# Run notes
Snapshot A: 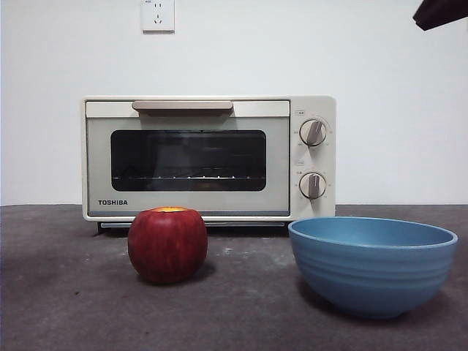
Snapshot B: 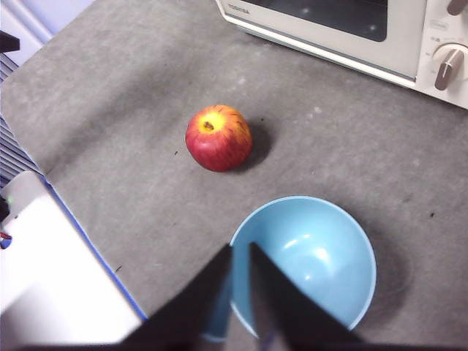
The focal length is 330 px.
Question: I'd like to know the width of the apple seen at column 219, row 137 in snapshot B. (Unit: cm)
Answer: Around 7.1 centimetres.

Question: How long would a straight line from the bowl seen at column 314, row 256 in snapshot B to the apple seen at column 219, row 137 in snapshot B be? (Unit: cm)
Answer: Around 15.4 centimetres.

